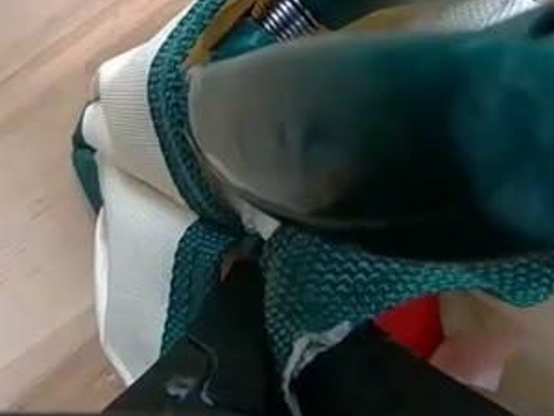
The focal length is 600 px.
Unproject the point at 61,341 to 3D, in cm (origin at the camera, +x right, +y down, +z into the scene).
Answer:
(-7.5, 4.6, 20.2)

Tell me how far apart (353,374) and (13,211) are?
148 mm

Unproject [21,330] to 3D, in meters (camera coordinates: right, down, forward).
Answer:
(-0.087, 0.041, 0.194)

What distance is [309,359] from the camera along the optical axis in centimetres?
7.4

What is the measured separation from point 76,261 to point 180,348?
5.41 inches

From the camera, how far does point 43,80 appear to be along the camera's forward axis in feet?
0.578

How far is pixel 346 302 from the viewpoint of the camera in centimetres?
7.9

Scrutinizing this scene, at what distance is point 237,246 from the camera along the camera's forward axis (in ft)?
0.356

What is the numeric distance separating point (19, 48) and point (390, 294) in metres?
0.142

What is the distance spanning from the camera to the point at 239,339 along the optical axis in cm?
7.4

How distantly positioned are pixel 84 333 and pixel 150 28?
0.107 m

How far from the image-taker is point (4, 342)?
0.632 ft

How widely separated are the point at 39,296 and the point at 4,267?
0.016 m

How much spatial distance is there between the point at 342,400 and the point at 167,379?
0.019 meters

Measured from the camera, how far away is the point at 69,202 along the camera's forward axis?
0.623 ft

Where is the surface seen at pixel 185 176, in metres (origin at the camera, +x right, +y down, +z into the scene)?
(-0.017, -0.006, 0.108)

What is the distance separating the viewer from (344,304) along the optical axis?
3.12 inches

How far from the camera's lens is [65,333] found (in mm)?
202
